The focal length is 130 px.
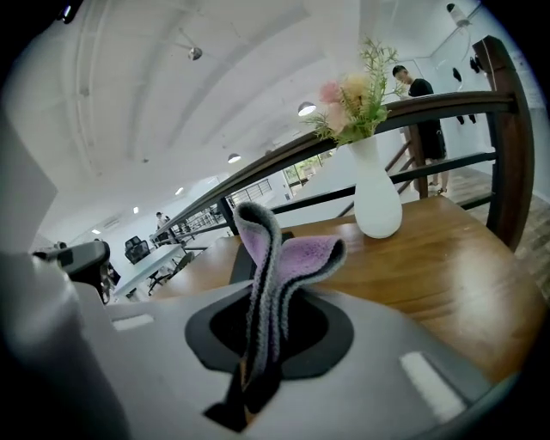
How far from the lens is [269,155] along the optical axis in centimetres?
53.2

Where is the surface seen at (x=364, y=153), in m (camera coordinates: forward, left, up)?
(0.215, -0.182, 0.128)

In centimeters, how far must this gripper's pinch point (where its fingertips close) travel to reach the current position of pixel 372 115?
27.7

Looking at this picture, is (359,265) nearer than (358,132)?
No

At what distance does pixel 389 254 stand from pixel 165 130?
519.1 centimetres

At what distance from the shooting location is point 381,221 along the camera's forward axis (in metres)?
0.244

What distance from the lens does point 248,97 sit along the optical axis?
126.11 inches

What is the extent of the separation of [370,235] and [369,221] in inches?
1.49

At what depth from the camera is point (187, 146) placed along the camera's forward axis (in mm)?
4163

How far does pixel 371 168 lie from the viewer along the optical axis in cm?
22.5

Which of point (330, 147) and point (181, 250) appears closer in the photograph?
point (330, 147)

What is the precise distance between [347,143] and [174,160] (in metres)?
5.992

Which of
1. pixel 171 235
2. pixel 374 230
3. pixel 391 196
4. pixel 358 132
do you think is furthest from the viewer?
pixel 171 235

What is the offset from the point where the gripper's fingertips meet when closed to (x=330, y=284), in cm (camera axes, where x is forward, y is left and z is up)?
(12.7, -12.0, -8.1)

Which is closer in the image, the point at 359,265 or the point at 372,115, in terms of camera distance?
the point at 372,115

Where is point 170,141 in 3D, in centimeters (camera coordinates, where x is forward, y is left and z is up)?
(339.7, 353.7, 261.0)

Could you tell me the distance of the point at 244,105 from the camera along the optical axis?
11.440 feet

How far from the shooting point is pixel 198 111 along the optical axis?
9.568 feet

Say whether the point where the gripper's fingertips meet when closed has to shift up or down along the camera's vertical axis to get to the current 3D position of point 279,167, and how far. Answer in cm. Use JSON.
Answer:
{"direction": "up", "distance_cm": 27.2}

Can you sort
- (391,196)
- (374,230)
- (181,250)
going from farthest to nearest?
(181,250) → (374,230) → (391,196)

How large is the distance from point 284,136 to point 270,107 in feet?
4.828

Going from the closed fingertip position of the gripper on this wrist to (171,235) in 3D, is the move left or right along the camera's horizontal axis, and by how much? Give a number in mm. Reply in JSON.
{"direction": "left", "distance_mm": 1672}

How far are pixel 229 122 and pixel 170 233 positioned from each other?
4355 millimetres

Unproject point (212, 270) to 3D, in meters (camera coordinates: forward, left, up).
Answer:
(0.463, 0.239, -0.207)

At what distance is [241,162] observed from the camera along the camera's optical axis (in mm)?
5979

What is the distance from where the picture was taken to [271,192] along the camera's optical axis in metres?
6.418

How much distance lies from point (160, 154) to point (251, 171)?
539.9 centimetres
